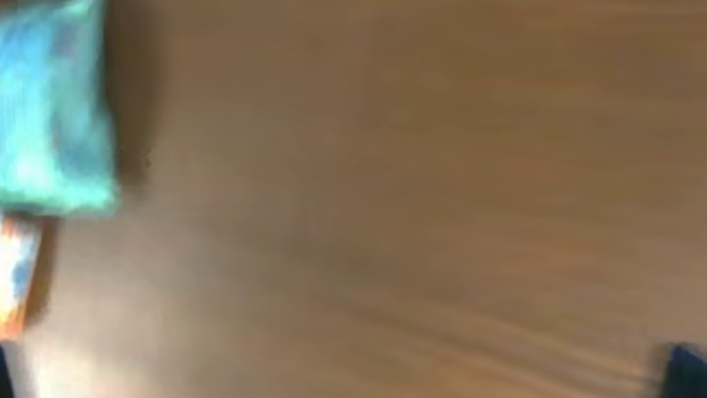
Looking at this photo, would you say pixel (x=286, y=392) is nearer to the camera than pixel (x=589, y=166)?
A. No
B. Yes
A. No
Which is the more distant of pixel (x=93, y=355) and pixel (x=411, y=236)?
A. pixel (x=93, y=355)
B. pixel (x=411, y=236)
A. pixel (x=93, y=355)
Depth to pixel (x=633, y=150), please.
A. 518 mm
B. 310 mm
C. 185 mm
B. 310 mm
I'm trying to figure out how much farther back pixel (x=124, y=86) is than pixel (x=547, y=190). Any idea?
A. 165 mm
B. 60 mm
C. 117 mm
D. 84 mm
D. 84 mm
